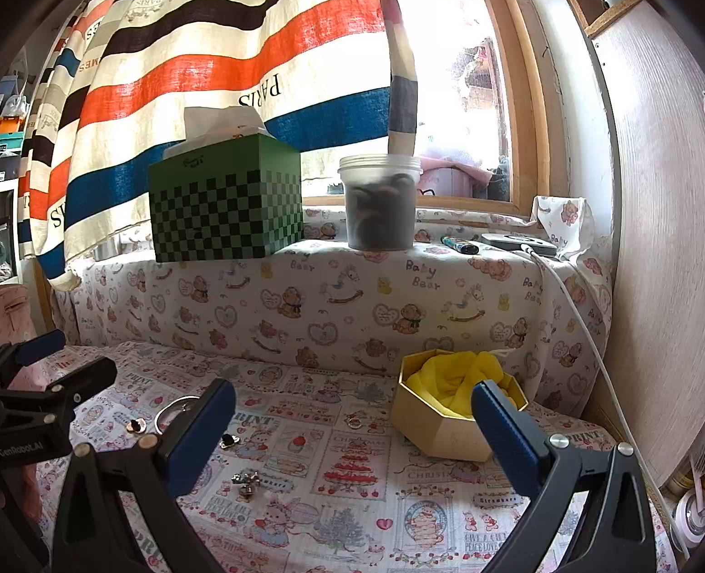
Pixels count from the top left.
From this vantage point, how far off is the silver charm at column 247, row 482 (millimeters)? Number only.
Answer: 157
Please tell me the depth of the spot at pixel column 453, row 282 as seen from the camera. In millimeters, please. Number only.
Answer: 267
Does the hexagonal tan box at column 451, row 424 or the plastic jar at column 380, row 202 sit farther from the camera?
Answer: plastic jar
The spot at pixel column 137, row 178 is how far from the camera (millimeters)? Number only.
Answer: 293
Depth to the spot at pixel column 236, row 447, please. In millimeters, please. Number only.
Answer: 196
